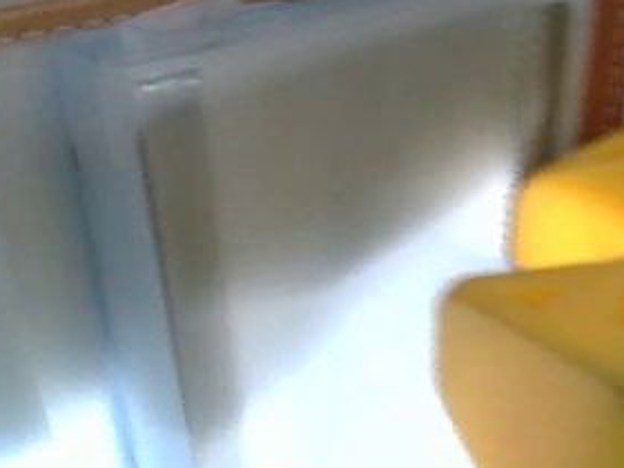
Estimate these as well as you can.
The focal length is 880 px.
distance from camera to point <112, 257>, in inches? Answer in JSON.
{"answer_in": 3.9}
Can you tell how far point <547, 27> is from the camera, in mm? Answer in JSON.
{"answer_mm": 120}
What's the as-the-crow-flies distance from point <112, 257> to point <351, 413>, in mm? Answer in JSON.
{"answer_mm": 45}
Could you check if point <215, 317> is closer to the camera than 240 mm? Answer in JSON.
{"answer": true}
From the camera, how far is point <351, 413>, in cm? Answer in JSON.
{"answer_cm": 12.6}
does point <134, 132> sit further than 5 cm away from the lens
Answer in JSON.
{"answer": true}
